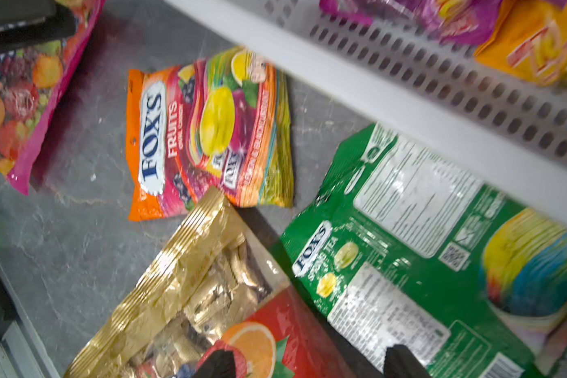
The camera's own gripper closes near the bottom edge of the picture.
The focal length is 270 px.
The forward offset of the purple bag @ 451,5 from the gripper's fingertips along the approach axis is 12.9 cm.
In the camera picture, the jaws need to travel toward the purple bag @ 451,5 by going up.
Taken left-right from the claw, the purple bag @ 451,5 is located 8.1 cm to the right.
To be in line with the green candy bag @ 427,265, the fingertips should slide 7.0 cm to the right.
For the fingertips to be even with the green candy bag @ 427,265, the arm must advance 7.3 cm.
